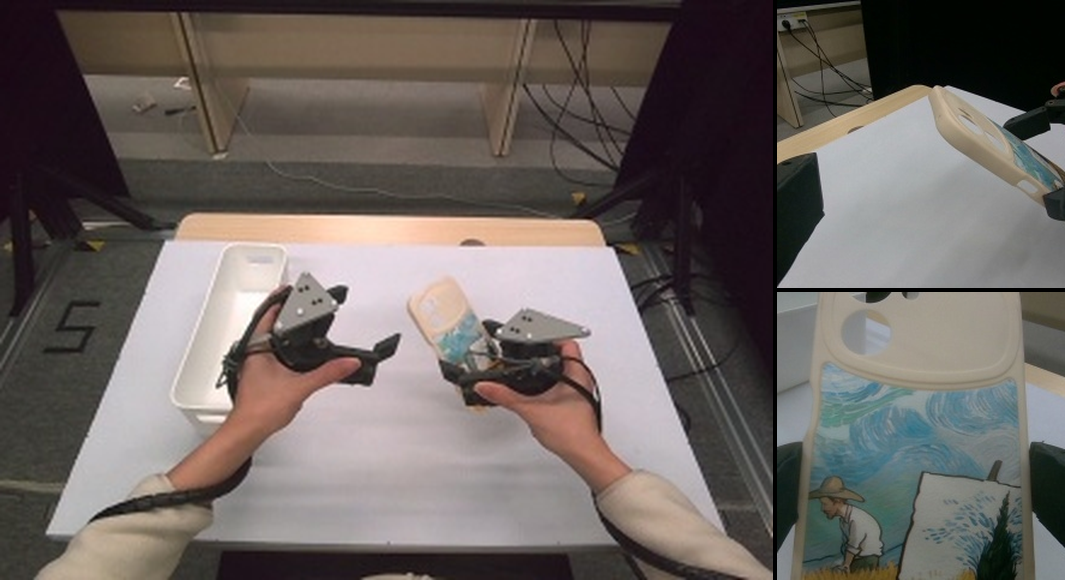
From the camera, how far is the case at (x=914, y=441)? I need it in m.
0.075 m
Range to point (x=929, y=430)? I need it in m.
0.076 m
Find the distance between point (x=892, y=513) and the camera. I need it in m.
0.070 m
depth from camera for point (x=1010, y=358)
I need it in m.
0.088 m
